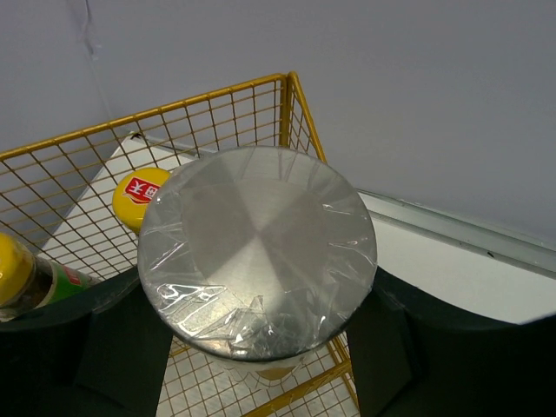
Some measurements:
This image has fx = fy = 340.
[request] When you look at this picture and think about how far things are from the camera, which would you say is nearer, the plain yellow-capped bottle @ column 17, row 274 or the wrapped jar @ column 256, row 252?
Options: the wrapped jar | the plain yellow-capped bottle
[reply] the wrapped jar
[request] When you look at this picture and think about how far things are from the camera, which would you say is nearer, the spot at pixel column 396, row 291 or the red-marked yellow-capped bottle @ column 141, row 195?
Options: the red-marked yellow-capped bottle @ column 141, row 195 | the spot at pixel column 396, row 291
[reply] the spot at pixel column 396, row 291
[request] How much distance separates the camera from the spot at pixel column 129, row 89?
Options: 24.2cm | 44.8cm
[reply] 44.8cm
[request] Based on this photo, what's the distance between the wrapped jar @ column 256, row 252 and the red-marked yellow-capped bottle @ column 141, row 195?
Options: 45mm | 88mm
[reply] 88mm
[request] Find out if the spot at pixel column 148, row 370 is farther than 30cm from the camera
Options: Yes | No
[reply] No
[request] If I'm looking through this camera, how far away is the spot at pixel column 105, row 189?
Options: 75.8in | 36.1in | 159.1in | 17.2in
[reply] 17.2in
